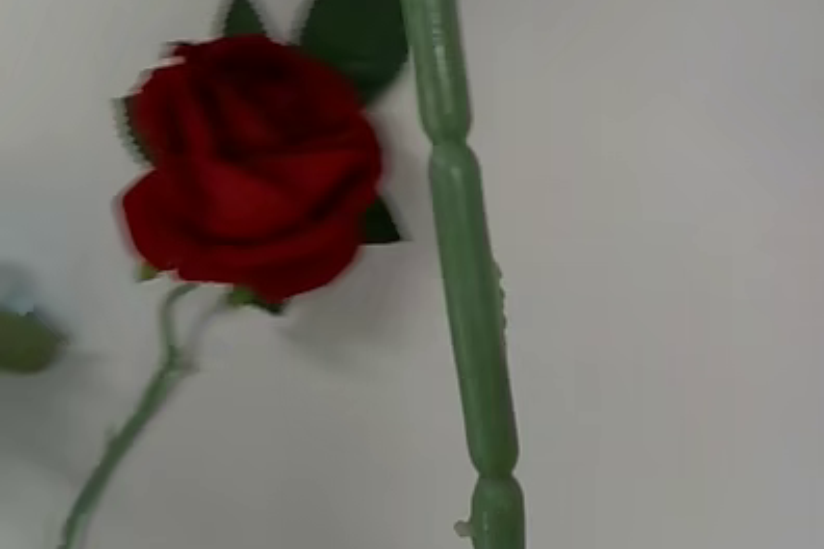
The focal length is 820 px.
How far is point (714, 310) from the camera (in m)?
0.27
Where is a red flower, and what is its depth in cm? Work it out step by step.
Position in the image: (271, 171)
Opposite edges: (219, 282), (279, 44)
Apparent size = sqrt((279 - 219)^2 + (282 - 44)^2) = 245 px
Real size: about 8.5 cm
Distance = focal length * real size / apparent size = 820 * 8.5 / 245 = 28.4 cm
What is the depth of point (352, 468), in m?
0.33
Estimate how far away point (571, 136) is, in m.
0.28
